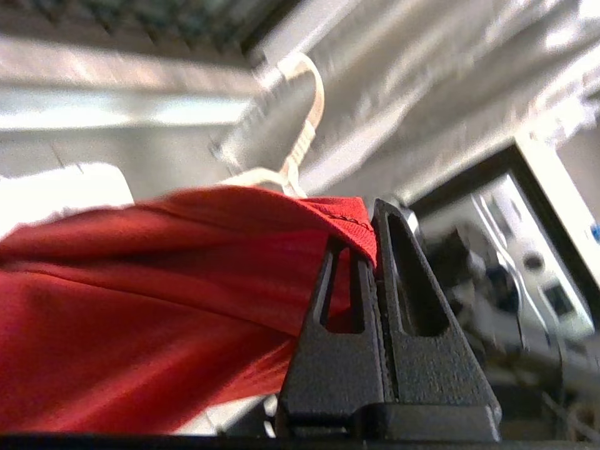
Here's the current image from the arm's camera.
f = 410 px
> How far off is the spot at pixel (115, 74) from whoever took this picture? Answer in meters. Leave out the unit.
1.03
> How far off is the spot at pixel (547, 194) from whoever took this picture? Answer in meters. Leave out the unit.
1.22
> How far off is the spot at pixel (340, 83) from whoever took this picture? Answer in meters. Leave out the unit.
0.79
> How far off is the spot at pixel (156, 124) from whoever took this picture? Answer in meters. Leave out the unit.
1.37
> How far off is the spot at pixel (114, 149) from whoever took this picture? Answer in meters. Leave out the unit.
1.28
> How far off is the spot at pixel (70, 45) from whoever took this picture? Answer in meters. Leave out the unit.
0.95
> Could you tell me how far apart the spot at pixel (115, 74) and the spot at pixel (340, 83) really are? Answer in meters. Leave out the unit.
0.58
